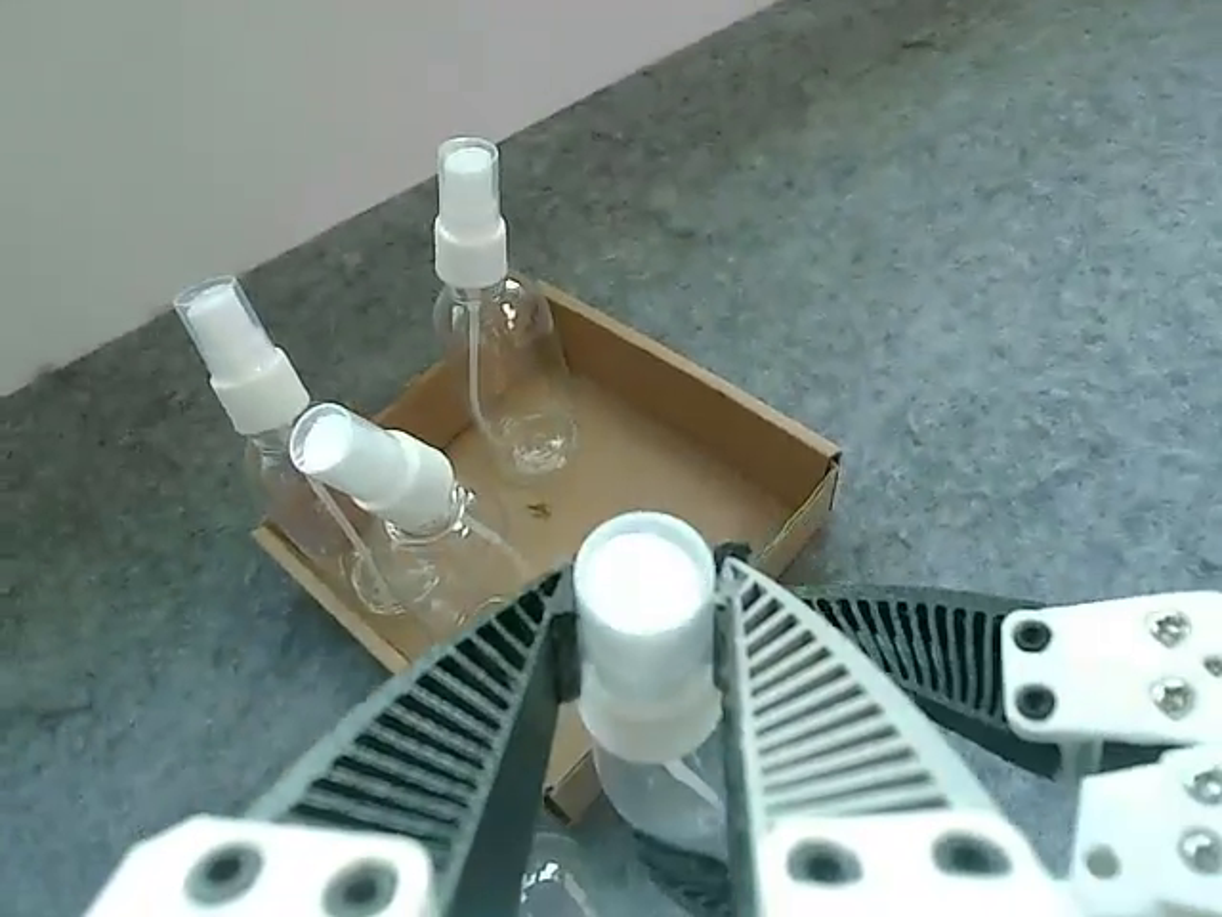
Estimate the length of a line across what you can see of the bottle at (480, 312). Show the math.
Real size ~ 3.9 cm
Edges: (436, 328), (539, 293)
Size in the image = sqrt((539 - 436)**2 + (328 - 293)**2) = 109 px
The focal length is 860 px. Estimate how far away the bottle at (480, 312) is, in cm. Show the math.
Depth = focal length * real size / size in the image = 860 * 3.9 / 109 = 30.8 cm
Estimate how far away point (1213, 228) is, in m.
0.35
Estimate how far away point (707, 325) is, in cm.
35.8
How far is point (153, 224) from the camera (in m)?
0.43
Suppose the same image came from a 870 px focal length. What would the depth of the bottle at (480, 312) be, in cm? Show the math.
Depth = focal length * real size / size in the image = 870 * 3.9 / 109 = 31.1 cm
